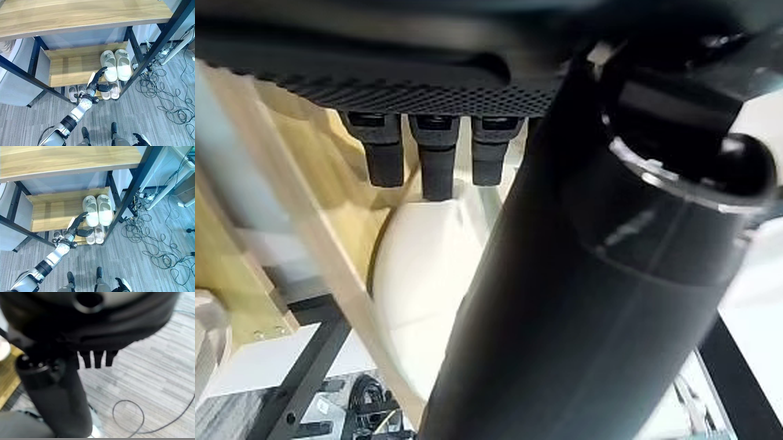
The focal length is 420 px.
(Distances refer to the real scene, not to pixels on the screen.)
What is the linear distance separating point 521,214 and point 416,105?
0.031 m

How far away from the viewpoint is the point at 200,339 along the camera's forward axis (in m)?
0.374

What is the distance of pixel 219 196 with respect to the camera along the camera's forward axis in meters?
0.423

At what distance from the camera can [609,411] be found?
0.068 m

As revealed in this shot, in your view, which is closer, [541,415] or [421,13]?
[421,13]

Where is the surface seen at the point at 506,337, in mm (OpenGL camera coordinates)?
(3, -19, -68)

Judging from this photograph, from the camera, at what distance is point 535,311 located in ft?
0.208

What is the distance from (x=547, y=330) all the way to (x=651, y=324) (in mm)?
15

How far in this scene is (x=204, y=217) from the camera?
1.306ft

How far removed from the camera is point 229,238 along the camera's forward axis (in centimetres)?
41.5

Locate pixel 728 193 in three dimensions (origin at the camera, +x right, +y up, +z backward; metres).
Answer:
(0.031, 0.003, -0.054)

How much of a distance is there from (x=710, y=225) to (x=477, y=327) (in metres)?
0.040

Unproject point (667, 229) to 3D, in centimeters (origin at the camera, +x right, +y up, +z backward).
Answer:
(2.2, -0.1, -5.2)

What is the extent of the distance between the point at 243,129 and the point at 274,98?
0.017 metres

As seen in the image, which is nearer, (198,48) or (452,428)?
(198,48)

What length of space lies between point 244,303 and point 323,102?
0.435 meters

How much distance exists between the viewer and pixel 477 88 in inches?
2.66

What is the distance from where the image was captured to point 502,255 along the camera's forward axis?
6.8 cm

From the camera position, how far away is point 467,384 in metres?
0.075

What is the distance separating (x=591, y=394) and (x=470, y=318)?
2.3 centimetres
